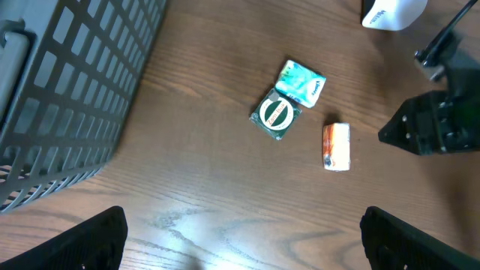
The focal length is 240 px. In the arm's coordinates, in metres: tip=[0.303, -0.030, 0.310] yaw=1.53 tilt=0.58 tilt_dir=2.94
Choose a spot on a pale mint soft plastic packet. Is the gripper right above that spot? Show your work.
Pale mint soft plastic packet: pixel (301, 83)
Going straight down, the gripper lands at: (221, 176)
Offset right in the picture ≈ 0.128 m
Offset up in the picture ≈ 0.153 m
Picture right, in the arm's axes = (cos(yaw), sin(yaw)) = (cos(1.53), sin(1.53)) = (0.041, 0.999)
Picture up, in the arm's axes = (-sin(yaw), cos(yaw)) = (-0.999, 0.041)
Move = offset right * picture right + offset up * picture up = 0.128 * (0.041, 0.999) + 0.153 * (-0.999, 0.041) = (-0.148, 0.134) m
Target = tip + move = (0.303, -0.030) + (-0.148, 0.134) = (0.155, 0.104) m
Distance to move = sqrt((-0.148)^2 + 0.134^2) = 0.200 m
Lined up (within 0.02 m)? 0.200 >= 0.02, so no
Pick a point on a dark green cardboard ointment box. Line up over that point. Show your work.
Dark green cardboard ointment box: pixel (277, 112)
Going straight down, the gripper lands at: (221, 176)
Offset right in the picture ≈ 0.091 m
Offset up in the picture ≈ 0.106 m
Picture right, in the arm's axes = (cos(yaw), sin(yaw)) = (cos(1.53), sin(1.53)) = (0.041, 0.999)
Picture up, in the arm's axes = (-sin(yaw), cos(yaw)) = (-0.999, 0.041)
Move = offset right * picture right + offset up * picture up = 0.091 * (0.041, 0.999) + 0.106 * (-0.999, 0.041) = (-0.102, 0.095) m
Target = tip + move = (0.303, -0.030) + (-0.102, 0.095) = (0.201, 0.065) m
Distance to move = sqrt((-0.102)^2 + 0.095^2) = 0.139 m
Already lined up (within 0.02 m)? 0.139 >= 0.02, so no
